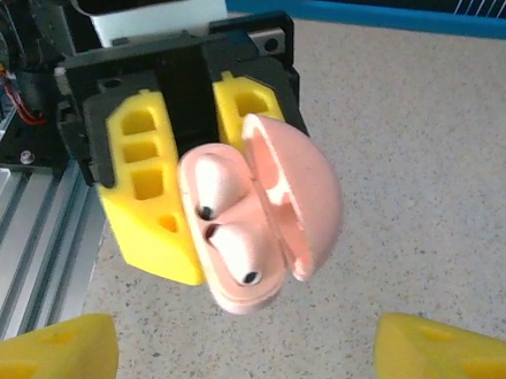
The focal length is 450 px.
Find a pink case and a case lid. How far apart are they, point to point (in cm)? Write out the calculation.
Pink case: at (276, 222), depth ≈ 12.4 cm
Case lid: at (294, 172), depth ≈ 11.3 cm
Difference across the image ≈ 1.4 cm
Depth difference = 12.4 - 11.3 = 1.1 cm
Straight-line distance = sqrt(difference across the image^2 + depth difference^2) = sqrt(1.4^2 + 1.1^2) = 1.8 cm
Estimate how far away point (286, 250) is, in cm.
12.1
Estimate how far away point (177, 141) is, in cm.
18.8
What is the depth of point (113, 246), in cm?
39.4
